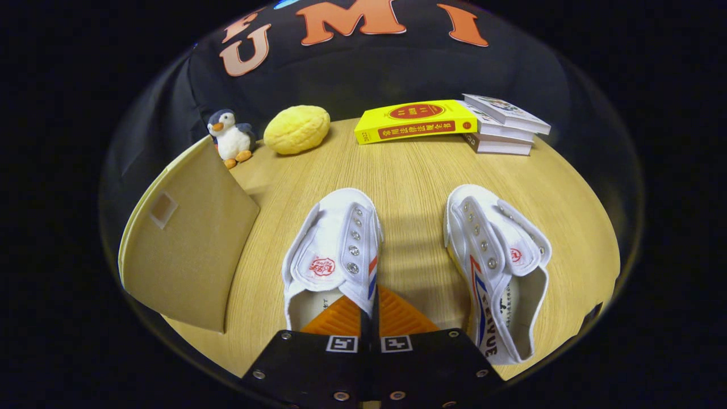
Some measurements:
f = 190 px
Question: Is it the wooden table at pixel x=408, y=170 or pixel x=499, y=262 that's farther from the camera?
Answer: the wooden table at pixel x=408, y=170

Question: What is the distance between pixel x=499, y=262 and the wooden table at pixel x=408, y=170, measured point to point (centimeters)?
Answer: 24.9 centimeters

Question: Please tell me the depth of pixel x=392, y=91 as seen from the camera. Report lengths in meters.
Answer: 0.520 meters

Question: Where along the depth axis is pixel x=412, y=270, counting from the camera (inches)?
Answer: 7.2 inches

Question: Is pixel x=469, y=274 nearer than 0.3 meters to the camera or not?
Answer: yes

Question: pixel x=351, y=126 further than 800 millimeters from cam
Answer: no

